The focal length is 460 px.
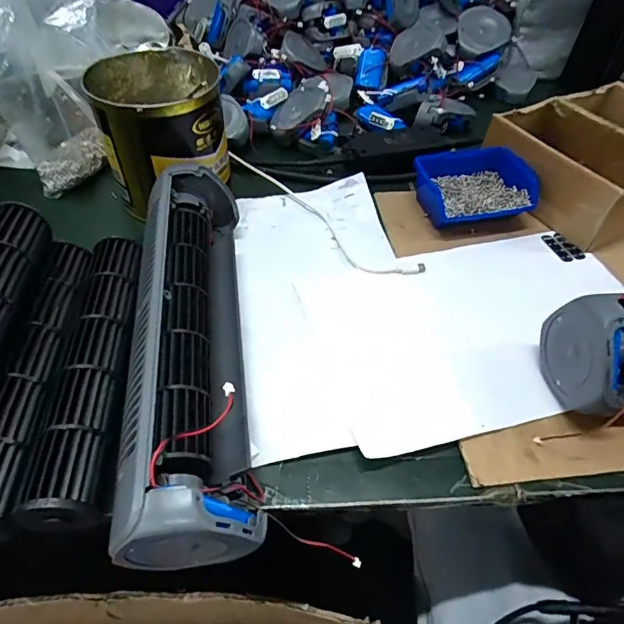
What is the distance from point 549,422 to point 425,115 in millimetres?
409

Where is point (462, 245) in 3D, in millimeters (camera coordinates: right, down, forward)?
(148, -66, 459)

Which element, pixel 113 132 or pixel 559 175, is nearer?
pixel 113 132

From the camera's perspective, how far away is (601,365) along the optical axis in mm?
303

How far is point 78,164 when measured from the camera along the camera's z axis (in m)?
0.49

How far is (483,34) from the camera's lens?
0.67m

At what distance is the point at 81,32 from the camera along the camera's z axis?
1.585ft

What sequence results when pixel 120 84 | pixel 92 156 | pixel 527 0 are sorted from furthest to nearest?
1. pixel 527 0
2. pixel 92 156
3. pixel 120 84

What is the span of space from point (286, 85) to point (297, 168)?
151mm

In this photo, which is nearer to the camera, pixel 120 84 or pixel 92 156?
pixel 120 84

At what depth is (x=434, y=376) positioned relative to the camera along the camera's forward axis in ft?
1.64

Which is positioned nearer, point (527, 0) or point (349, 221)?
point (349, 221)

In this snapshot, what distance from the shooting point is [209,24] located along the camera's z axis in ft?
2.27

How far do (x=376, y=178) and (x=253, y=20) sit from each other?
1.090 ft

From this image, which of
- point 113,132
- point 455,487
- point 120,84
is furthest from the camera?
point 120,84

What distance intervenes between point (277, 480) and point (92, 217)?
0.36m

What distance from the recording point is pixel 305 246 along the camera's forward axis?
0.47m

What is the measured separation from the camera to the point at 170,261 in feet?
1.16

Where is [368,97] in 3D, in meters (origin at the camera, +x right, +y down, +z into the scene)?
(0.074, -0.282, 0.611)

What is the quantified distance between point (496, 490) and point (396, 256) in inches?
8.99

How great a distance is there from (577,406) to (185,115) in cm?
38.5

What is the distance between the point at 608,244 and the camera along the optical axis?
1.560 ft

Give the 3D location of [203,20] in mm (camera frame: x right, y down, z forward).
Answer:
(-164, -438, 699)
